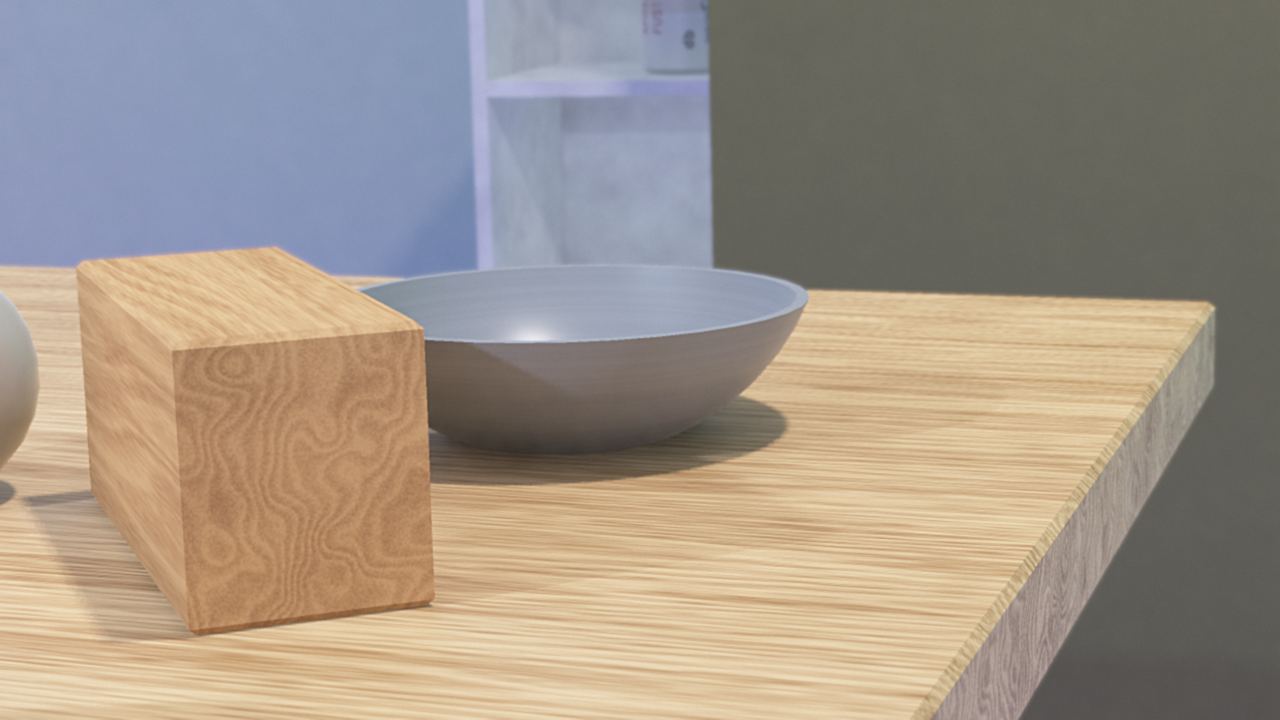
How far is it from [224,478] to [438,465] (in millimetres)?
140

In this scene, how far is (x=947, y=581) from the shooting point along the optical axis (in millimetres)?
462

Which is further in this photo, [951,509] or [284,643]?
[951,509]

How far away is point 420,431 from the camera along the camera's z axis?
0.447m

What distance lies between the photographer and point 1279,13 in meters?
1.498

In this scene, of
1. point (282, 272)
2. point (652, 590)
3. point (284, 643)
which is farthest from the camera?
point (282, 272)

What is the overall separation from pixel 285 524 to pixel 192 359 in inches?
1.41

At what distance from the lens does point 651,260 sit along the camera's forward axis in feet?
7.932

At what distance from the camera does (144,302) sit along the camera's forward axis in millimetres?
474

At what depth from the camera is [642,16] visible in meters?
2.169

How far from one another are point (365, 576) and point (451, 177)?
2.792 m

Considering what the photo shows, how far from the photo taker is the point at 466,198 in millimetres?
3234

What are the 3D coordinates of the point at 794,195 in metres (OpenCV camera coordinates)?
(0.106, -0.112, 1.626)

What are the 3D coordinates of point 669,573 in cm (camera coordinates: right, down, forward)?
(0.6, 4.2, 47.3)

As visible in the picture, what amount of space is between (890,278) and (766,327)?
105.8cm

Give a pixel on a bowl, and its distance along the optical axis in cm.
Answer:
(589,374), 54.7 cm

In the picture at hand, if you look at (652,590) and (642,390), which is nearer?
(652,590)

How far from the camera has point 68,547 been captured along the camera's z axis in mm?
504
